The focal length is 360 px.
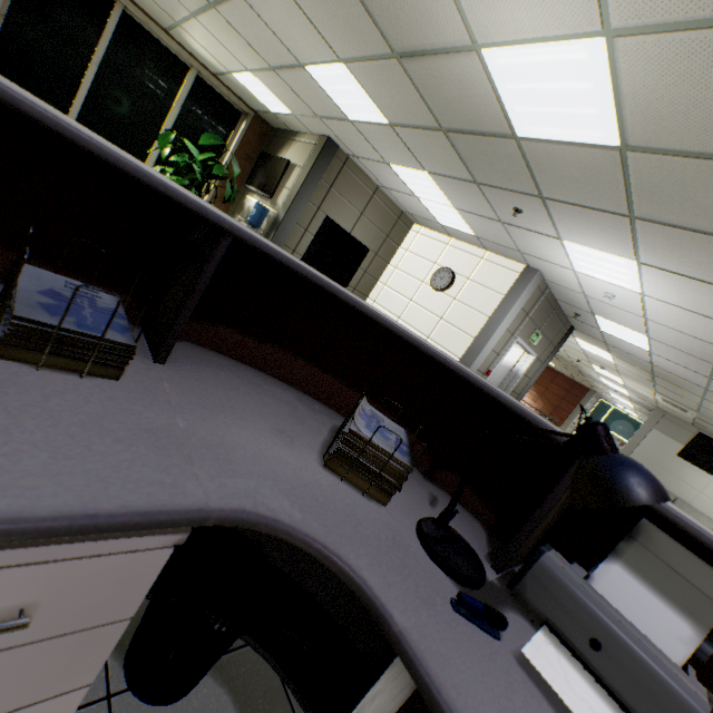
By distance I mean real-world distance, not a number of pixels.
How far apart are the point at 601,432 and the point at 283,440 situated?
73cm

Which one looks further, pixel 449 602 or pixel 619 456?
pixel 449 602

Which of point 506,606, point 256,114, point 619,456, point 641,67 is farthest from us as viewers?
point 256,114

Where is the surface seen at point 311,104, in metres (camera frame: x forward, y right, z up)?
(5.83, -0.74, 4.13)

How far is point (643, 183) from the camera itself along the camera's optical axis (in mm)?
3078

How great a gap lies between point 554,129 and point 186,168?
7158 millimetres

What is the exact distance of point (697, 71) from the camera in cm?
204

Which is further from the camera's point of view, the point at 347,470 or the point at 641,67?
the point at 641,67

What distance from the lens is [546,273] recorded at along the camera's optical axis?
21.6 feet

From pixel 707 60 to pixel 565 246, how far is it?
3323 millimetres

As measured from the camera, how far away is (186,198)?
803mm

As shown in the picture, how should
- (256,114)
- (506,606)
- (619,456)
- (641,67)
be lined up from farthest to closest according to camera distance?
(256,114), (641,67), (506,606), (619,456)

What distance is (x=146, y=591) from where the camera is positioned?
681 mm

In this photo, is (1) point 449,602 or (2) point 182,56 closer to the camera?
(1) point 449,602

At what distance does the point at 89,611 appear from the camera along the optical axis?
624mm

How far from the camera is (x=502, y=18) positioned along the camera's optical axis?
2.45 metres

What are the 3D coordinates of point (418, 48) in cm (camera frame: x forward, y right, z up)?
(320, 55, 276)

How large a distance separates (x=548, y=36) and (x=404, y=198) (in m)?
5.31

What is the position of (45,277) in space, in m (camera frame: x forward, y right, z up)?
(0.81, -0.70, 0.18)

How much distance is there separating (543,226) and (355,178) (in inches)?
162

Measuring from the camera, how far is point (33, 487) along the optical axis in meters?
0.48

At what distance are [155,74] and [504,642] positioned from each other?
32.4ft

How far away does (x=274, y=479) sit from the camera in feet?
2.64
